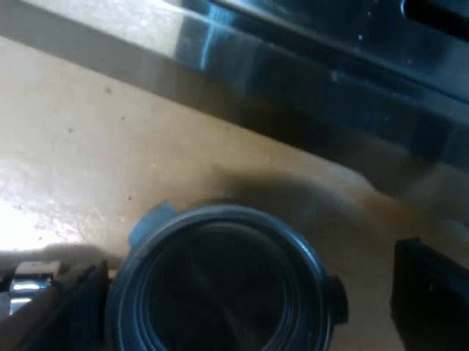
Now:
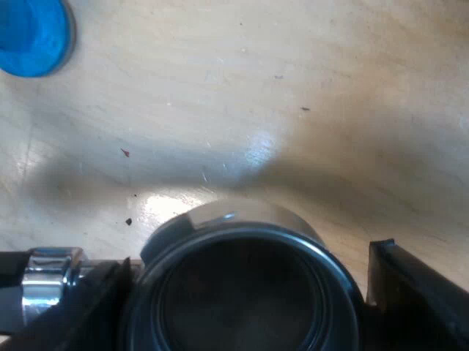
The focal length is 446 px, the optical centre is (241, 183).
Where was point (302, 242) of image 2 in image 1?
moved
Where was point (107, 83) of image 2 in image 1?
out of view
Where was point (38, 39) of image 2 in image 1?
out of view
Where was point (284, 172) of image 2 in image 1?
out of view
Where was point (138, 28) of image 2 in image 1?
out of view
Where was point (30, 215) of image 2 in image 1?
out of view
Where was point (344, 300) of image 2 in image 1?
on the gripper
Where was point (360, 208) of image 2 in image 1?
out of view
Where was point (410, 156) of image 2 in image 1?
out of view
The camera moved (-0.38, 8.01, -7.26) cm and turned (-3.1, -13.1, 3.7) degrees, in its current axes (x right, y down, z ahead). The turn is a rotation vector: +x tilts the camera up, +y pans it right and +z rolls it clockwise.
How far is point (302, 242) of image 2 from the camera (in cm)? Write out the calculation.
In image 1: it moved, so can't triangulate
Depth by eye ≈ 11.3 cm
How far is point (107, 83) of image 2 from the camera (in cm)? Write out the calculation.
In image 1: out of view, so can't triangulate
Depth by eye ≈ 24.5 cm
